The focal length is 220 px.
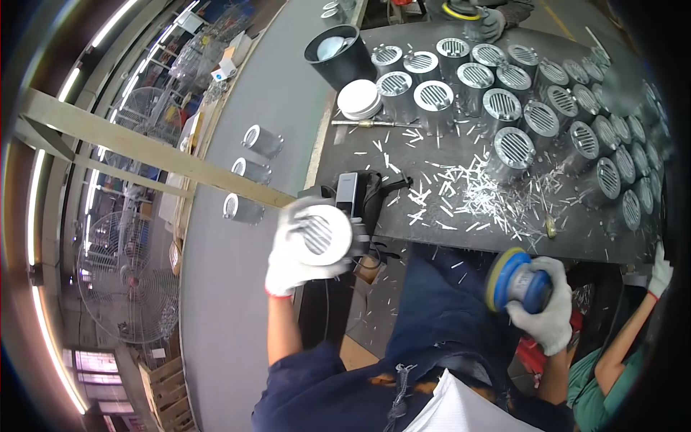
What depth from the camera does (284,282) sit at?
346 mm

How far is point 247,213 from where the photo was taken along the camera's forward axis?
26.61 inches

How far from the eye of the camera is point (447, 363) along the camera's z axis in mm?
279

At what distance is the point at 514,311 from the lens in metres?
0.215

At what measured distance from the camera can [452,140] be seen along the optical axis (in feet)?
1.566

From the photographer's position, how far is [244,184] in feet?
1.425

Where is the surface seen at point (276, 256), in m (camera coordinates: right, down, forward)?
(-0.107, 0.073, 0.347)

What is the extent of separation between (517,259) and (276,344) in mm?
447

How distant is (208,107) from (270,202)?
4.048 ft

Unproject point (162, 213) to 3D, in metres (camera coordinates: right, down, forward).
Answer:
(-1.332, 0.019, 1.243)

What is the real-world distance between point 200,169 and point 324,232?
0.828 ft

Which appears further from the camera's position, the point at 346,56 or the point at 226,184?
the point at 346,56

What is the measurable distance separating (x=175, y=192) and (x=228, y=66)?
0.977m

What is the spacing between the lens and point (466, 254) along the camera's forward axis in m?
0.544

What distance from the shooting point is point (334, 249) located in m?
0.310

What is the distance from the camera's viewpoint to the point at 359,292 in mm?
1282

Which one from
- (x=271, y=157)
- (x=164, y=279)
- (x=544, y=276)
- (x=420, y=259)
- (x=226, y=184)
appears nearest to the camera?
(x=544, y=276)

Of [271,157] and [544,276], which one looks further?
[271,157]

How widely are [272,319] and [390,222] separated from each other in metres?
0.335

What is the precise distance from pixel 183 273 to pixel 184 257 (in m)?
0.094

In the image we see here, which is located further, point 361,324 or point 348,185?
point 361,324

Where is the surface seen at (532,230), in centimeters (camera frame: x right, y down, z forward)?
(41.9, 4.1, 35.1)

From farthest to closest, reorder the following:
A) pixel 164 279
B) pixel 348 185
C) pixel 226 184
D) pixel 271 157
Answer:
pixel 164 279 → pixel 271 157 → pixel 348 185 → pixel 226 184
